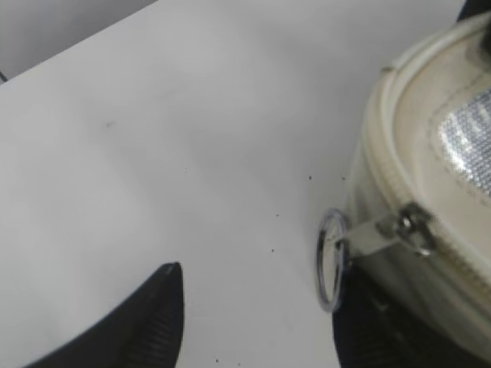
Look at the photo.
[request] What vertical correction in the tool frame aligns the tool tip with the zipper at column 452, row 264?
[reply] up by 2.9 cm
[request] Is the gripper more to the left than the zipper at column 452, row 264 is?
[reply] yes
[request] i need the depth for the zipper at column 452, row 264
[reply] approx. 8.5 cm
